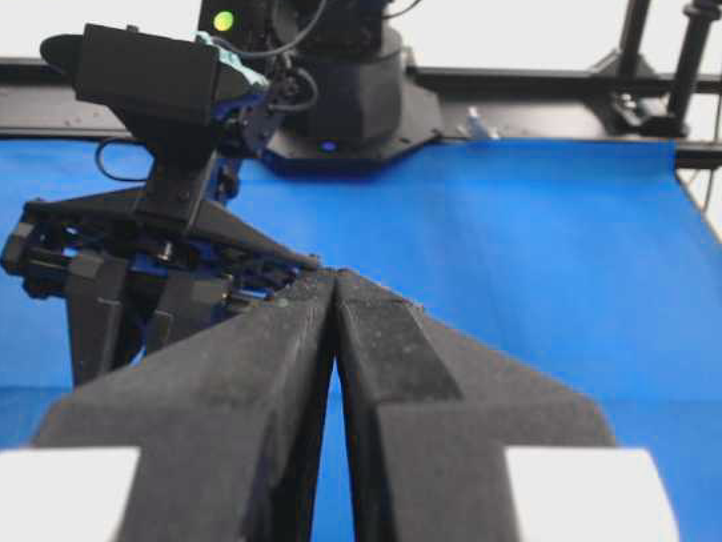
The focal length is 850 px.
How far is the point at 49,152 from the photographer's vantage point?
722 mm

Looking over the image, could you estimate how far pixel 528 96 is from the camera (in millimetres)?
856

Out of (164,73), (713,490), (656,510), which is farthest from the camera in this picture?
(713,490)

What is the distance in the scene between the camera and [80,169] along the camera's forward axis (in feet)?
2.300

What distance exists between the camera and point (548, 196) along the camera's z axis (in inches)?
27.78

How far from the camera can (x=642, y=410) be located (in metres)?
0.513

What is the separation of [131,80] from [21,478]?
11.11 inches

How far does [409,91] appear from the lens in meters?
0.811

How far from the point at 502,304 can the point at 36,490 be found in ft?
1.785

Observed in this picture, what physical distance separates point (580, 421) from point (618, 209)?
2.179ft

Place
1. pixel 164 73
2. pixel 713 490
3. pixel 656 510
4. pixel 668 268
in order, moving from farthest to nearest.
pixel 668 268 → pixel 713 490 → pixel 164 73 → pixel 656 510

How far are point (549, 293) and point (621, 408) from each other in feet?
0.363

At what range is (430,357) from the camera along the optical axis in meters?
0.077

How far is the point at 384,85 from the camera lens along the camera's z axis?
2.339 ft

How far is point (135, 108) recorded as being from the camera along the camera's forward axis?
0.315 meters

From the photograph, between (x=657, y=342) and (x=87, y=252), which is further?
(x=657, y=342)

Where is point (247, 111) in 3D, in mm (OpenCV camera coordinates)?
(-49, -69, 366)

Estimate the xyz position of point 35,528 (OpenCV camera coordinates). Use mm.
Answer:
(-20, 15, 50)

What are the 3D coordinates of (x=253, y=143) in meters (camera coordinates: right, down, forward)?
(-0.050, -0.060, 0.395)

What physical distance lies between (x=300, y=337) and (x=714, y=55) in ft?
3.539

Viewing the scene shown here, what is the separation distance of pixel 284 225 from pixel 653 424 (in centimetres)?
29.7

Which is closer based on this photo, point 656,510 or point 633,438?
point 656,510

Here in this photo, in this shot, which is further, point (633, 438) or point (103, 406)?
point (633, 438)
